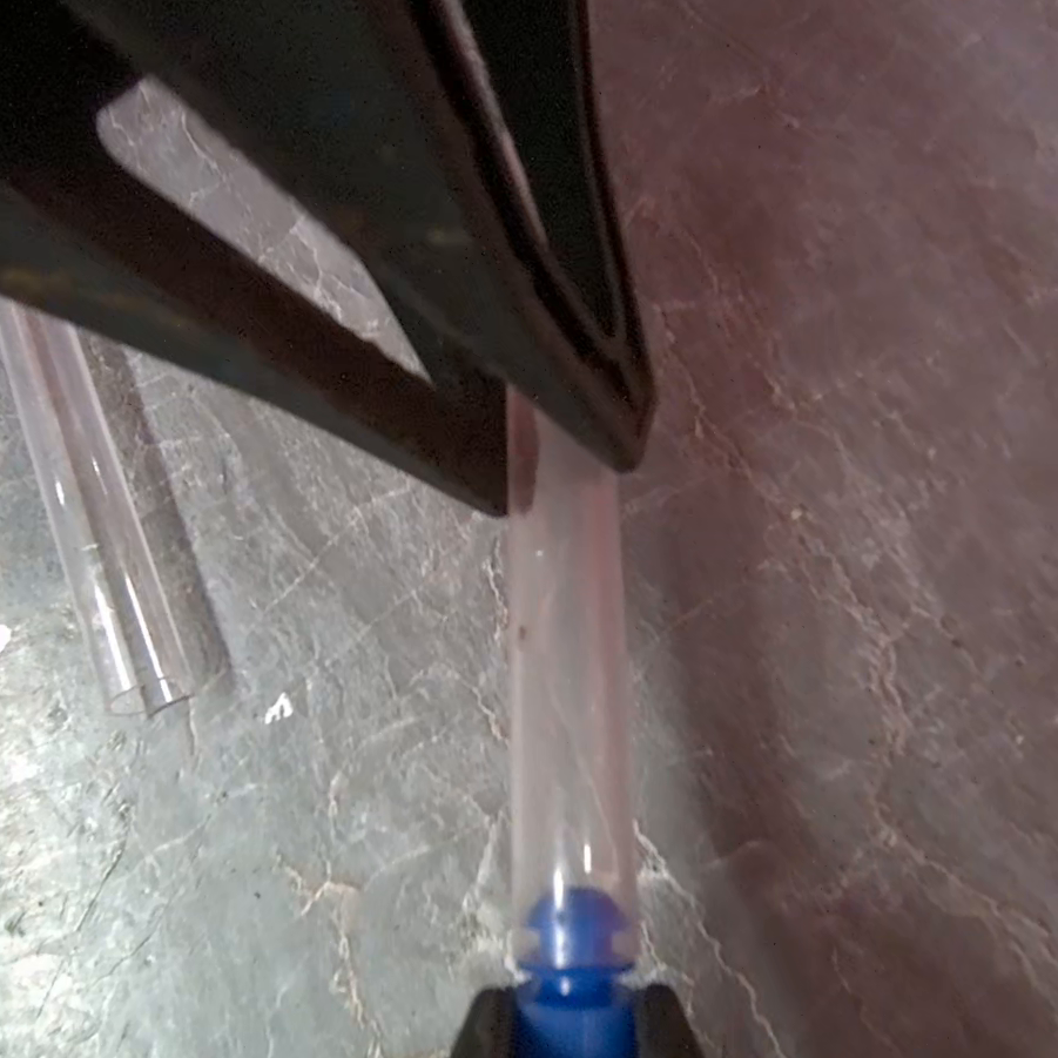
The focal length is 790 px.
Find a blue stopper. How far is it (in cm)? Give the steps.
Location: (571, 1005)
Edge pixels: (516, 1001), (631, 1001)
Size in the image = 631 - 516 = 115 px
Actual size ≈ 1.3 cm
Depth = focal length · actual size / size in the image = 790 · 1.3 / 115 = 8.9 cm
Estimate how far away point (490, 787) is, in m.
0.15
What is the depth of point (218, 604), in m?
0.16
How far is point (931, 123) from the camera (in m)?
0.20
